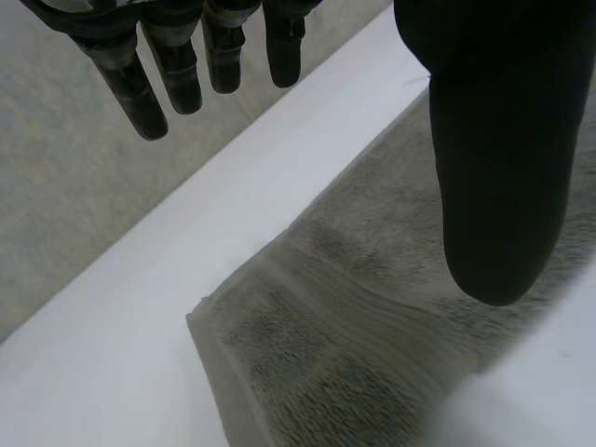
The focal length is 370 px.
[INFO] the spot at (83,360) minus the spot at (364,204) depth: 7 cm
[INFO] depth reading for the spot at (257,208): 39 cm
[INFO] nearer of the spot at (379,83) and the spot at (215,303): the spot at (215,303)
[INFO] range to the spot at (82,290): 51 cm
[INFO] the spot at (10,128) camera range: 48 cm
